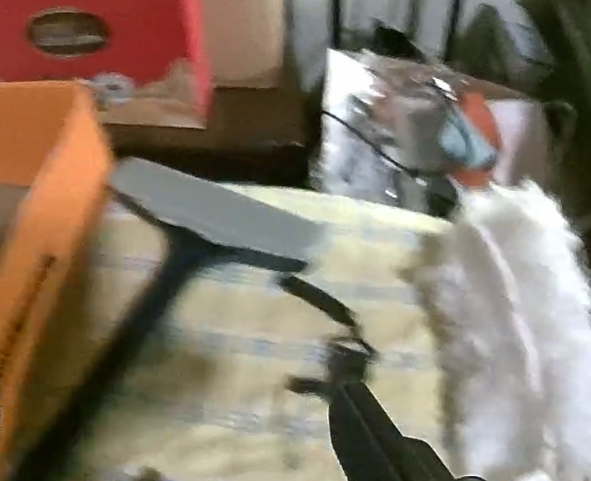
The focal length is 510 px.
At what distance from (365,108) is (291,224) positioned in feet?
1.283

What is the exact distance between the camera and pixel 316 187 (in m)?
0.534

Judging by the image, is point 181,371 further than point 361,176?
No

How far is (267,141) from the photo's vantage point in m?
0.669

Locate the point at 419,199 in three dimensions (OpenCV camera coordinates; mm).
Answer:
(146, -46, 583)

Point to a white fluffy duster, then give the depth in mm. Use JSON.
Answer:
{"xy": [526, 326], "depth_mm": 257}

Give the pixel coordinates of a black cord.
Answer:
[317, 294]

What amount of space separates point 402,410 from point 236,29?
553mm

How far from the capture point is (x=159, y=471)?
24.0 cm

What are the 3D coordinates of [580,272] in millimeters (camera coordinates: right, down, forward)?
(171, 17, 266)

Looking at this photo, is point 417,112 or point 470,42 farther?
point 470,42

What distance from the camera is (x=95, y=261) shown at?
31.8cm

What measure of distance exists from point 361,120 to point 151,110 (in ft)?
0.914

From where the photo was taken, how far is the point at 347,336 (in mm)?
299

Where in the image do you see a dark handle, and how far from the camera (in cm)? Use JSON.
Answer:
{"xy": [116, 356], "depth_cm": 26.5}

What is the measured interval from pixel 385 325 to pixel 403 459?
223 millimetres

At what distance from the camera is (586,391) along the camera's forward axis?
22.3 cm

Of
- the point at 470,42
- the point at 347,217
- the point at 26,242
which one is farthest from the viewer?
the point at 470,42

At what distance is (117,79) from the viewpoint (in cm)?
61.0

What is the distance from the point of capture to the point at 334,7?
80.2 cm
